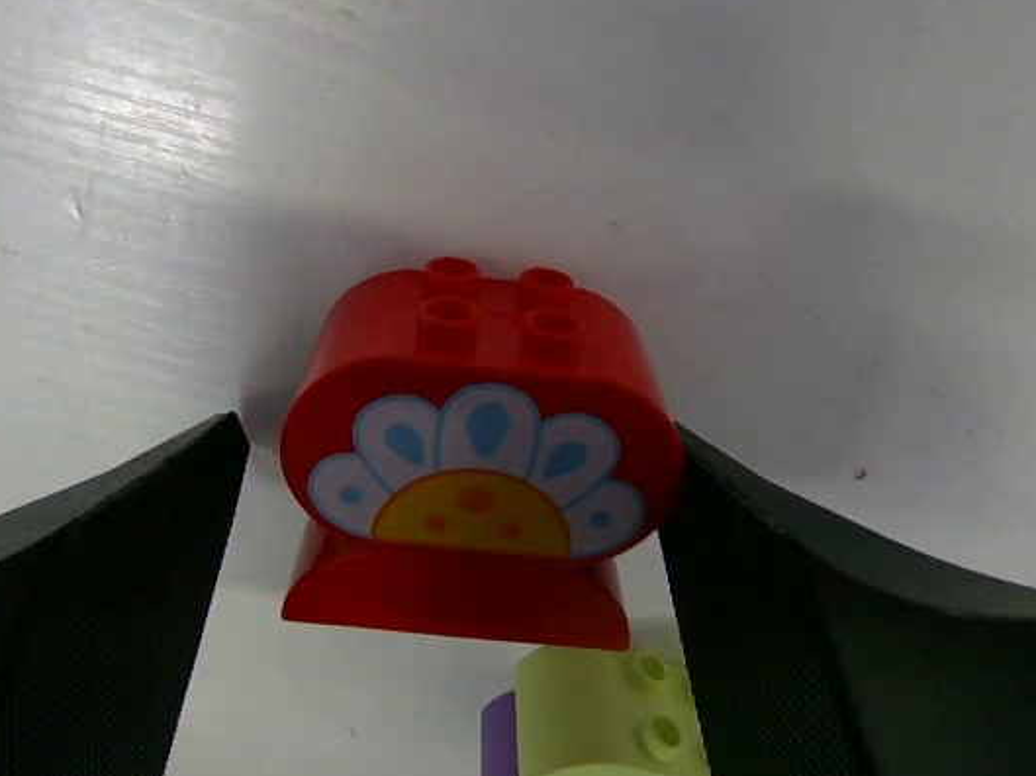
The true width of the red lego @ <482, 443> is 6 cm.
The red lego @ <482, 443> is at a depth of 11 cm.
